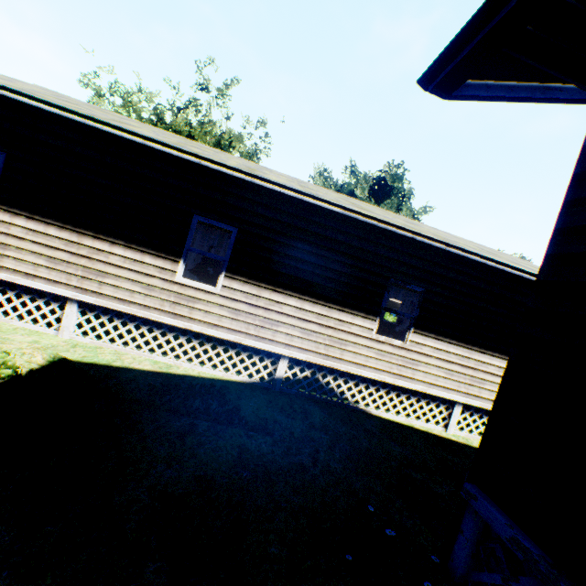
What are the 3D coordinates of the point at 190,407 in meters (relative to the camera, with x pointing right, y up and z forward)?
(-1.86, -2.09, 5.33)

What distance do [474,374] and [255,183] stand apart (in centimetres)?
753

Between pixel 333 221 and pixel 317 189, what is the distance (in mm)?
2050

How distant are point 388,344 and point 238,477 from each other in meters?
5.65

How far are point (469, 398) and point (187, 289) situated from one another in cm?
798

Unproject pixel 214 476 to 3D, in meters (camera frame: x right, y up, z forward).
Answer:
(-0.74, -1.74, 2.78)

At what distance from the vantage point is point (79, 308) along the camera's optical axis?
6.70m

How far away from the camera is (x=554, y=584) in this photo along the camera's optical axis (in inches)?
67.8

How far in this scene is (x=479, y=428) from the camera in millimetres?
8250

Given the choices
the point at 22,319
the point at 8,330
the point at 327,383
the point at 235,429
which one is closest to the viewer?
the point at 235,429

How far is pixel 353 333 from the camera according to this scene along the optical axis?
7.47 m

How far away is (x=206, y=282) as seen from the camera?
16.6m

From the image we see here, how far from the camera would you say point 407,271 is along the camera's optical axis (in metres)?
7.51

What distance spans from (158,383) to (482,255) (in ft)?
23.8

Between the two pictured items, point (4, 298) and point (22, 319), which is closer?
point (4, 298)

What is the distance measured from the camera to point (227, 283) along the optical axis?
22.9ft

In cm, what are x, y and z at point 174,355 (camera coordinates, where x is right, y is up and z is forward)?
(-307, -162, 759)

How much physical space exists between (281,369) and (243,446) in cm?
395

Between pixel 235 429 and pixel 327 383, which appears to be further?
pixel 327 383

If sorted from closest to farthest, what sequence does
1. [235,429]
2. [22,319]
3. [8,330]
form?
1. [235,429]
2. [8,330]
3. [22,319]

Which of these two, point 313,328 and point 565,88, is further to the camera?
point 313,328

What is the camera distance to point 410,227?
6.85 m

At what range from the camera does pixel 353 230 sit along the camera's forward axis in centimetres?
724
